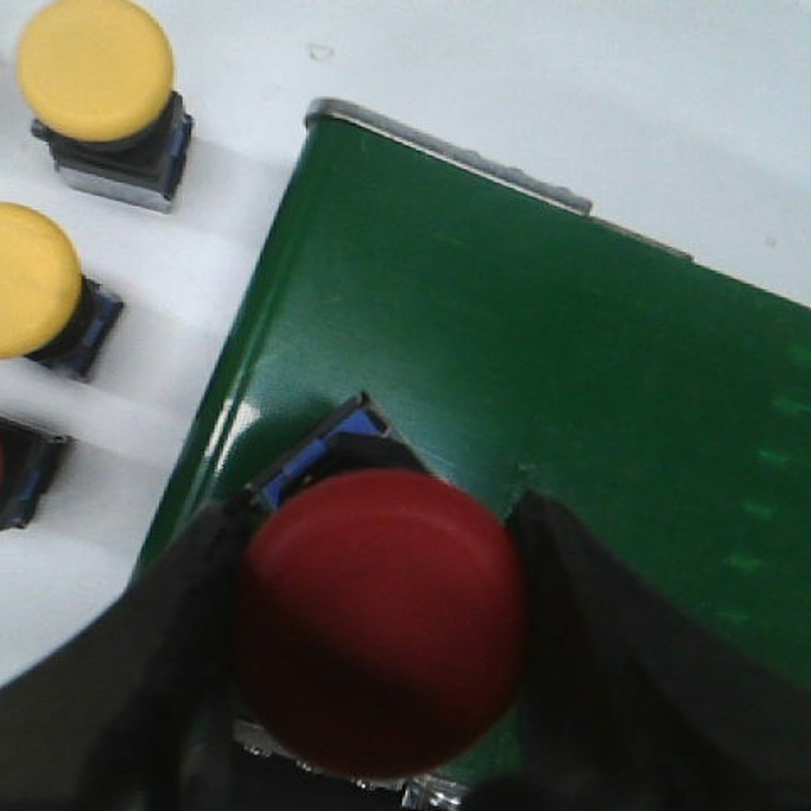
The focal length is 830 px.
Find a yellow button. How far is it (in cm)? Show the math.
Position in the image: (95, 58)
Opposite edges: (19, 70), (173, 70)
Size in pixels = 173 - 19 = 154 px
Physical size ≈ 3.6 cm
Depth = focal length × physical size / size in pixels = 830 × 3.6 / 154 = 19.4 cm
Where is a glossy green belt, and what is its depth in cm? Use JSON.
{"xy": [725, 429], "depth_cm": 22.6}
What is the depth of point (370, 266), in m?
0.21
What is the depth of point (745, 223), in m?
0.31
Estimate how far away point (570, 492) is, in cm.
21.8
